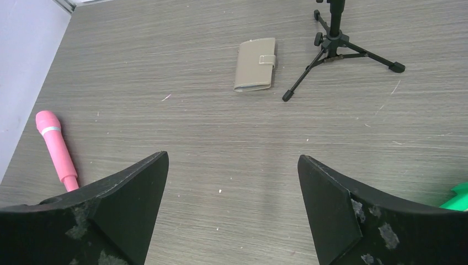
(1) Is the separation between the card holder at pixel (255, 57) and the tool tip below 200 mm? Answer yes or no.
Solution: No
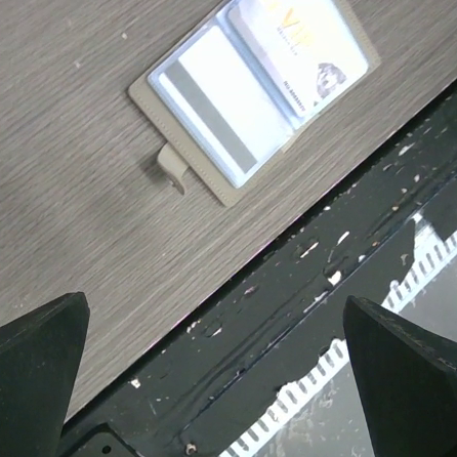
(2) Is the separation between the card holder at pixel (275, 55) and the tool tip below 100 mm? Answer yes or no.
Solution: No
